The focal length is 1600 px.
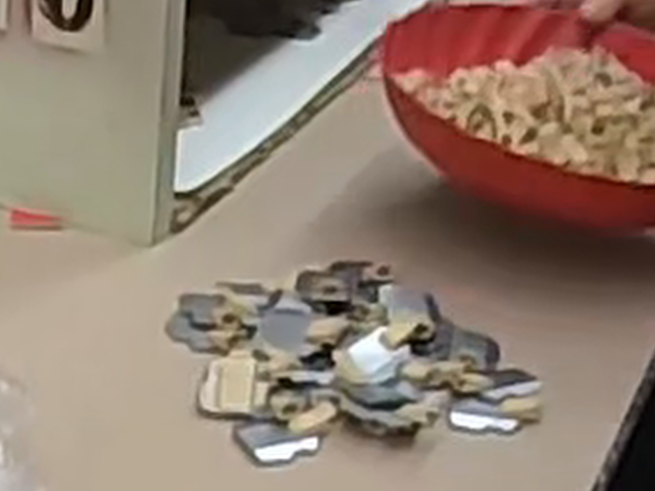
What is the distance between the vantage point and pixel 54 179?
97.6 cm

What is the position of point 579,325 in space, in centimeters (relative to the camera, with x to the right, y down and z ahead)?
(16.4, 5.2, 103.9)

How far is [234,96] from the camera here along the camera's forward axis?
3.789 feet

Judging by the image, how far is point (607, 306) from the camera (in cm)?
103.3

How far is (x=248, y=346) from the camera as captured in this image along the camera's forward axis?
843mm

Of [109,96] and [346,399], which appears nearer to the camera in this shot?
[346,399]

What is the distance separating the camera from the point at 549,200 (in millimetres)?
958

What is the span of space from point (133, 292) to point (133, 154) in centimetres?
9.6

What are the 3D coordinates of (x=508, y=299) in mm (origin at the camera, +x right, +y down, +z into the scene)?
(119, 36, 1049)

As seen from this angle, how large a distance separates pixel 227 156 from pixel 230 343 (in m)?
0.252

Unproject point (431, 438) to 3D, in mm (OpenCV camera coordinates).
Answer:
(52, 97, 801)

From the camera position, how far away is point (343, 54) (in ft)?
4.034

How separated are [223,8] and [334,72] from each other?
14.3 centimetres

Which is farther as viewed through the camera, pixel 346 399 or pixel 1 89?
pixel 1 89

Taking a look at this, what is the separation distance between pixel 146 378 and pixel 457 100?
29.0 centimetres

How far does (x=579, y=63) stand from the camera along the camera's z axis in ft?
3.533

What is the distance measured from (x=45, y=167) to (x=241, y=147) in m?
0.158

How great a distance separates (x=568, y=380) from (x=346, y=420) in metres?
0.275

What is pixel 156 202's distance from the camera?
3.120 feet

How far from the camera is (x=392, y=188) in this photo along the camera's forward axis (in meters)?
1.049
